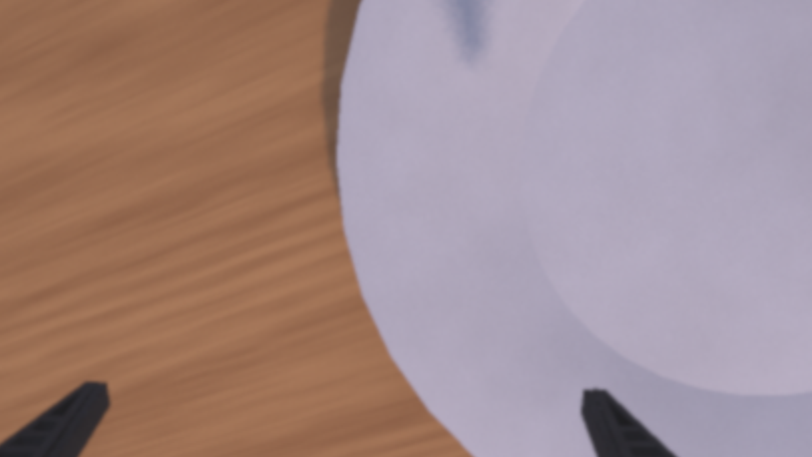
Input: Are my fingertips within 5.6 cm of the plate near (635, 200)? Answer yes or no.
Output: No.
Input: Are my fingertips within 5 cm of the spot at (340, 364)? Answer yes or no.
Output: No.
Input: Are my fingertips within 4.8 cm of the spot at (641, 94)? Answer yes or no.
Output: No.
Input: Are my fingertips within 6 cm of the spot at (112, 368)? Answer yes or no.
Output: No.
